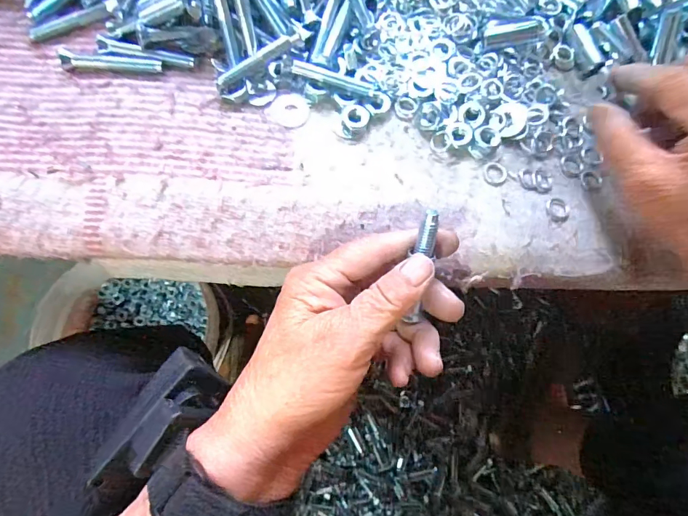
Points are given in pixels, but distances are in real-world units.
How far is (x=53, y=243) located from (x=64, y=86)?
0.321ft

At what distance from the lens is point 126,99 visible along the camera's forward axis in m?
0.24

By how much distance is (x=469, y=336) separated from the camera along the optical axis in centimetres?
65.5

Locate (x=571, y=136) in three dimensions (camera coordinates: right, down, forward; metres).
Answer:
(0.144, -0.077, 0.264)

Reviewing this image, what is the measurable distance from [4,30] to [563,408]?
779mm

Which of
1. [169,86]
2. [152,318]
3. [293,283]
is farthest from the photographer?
[152,318]

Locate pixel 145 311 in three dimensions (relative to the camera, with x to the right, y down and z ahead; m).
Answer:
(-0.294, 0.079, 0.615)

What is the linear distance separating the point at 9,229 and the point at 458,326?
1.904 feet

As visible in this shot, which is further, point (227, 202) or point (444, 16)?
point (444, 16)

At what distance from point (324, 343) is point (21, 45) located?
0.26 metres

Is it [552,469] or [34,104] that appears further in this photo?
[552,469]

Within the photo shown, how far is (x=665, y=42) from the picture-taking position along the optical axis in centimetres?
27.4

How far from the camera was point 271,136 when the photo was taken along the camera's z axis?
0.25 meters

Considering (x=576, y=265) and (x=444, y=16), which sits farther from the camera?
(x=444, y=16)

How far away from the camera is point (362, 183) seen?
24.2 centimetres

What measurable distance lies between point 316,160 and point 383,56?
3.19 inches

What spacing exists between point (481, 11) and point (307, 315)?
234 mm

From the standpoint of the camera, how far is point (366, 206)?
9.25 inches

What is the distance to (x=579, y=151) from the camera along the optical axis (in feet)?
0.86

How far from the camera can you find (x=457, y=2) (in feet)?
0.89

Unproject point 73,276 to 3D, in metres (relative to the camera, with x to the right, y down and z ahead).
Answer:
(-0.350, 0.024, 0.538)

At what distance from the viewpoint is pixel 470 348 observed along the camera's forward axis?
2.140 feet

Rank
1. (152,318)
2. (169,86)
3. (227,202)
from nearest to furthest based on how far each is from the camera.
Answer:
(227,202)
(169,86)
(152,318)
